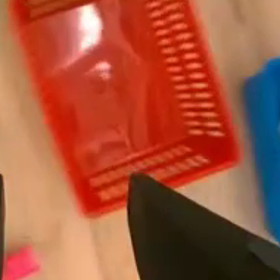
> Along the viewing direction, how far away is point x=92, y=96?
Roughly 36.1 centimetres
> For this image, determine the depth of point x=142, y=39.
Roughly 36.4 centimetres
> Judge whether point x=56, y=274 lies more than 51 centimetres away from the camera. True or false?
False
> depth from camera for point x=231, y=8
Roughly 38.6 centimetres
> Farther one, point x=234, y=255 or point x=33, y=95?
Point x=33, y=95
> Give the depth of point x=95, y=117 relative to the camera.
Roughly 36.3 centimetres
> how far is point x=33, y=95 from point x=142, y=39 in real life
Roughly 9.2 centimetres
